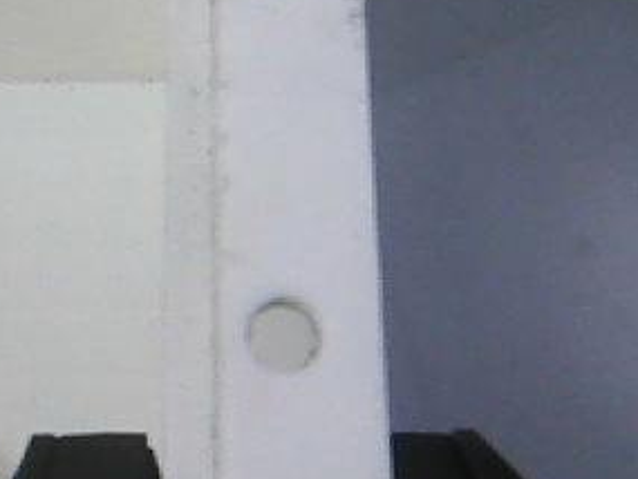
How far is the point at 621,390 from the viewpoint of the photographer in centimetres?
109.3

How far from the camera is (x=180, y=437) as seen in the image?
3.59 inches

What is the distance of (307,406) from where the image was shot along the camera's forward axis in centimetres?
8.5

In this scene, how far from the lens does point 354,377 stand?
0.285ft

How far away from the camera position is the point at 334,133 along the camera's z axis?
96 mm

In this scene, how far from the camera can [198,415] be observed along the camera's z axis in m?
0.09

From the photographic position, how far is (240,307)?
0.285ft

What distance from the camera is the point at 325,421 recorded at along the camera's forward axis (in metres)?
0.09

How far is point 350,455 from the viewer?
0.278 feet
